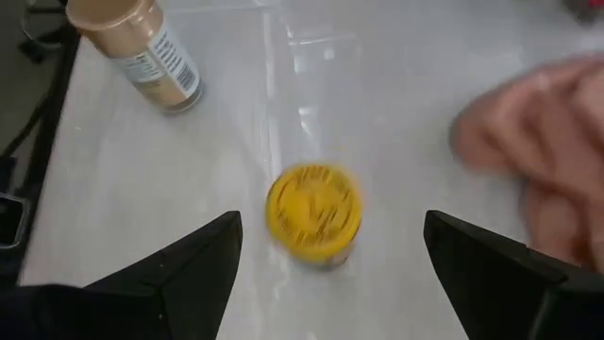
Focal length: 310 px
Measuring each object's horizontal distance from the right edge of the image, which is closer, the tan-lidded jar or the lid? -> the lid
Relative to the tan-lidded jar, is steering to the left a move away from or toward it? -> toward
